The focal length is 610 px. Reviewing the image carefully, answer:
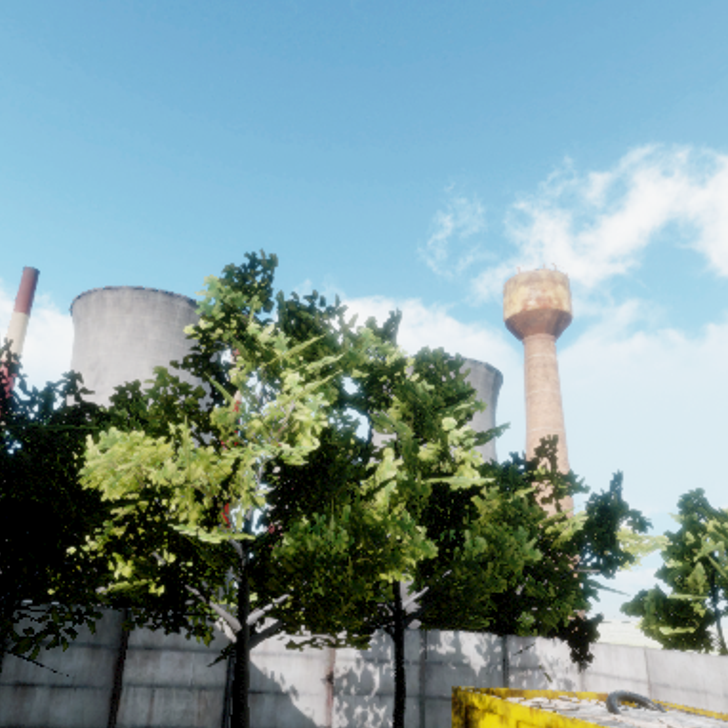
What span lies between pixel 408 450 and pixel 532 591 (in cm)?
939

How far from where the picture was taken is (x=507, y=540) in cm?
1506

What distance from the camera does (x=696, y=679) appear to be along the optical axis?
16.9 m

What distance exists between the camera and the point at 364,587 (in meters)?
9.37

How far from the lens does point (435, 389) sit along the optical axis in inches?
615

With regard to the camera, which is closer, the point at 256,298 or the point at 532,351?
the point at 256,298

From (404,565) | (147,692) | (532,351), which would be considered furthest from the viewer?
(532,351)

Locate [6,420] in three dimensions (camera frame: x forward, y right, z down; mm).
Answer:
(8892, -5613, 896)

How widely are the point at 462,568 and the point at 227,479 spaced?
7759 millimetres

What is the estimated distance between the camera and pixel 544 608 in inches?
748

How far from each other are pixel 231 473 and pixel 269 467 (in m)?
1.30

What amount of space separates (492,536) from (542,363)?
58.9 meters

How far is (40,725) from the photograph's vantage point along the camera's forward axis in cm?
1346

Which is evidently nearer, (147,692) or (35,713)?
(35,713)

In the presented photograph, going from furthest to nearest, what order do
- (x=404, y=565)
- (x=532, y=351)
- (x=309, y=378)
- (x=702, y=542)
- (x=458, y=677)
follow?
(x=532, y=351)
(x=702, y=542)
(x=458, y=677)
(x=309, y=378)
(x=404, y=565)

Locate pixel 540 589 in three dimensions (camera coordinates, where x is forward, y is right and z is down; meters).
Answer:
(19.93, 5.46, 7.25)

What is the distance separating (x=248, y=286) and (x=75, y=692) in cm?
1100

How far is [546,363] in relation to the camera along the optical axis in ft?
235

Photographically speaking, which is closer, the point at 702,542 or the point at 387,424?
the point at 387,424

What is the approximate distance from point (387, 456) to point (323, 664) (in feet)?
25.2

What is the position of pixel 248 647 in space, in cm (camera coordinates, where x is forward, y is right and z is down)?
(956, -191, 463)

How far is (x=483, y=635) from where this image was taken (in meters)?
19.3

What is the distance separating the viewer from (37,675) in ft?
45.0
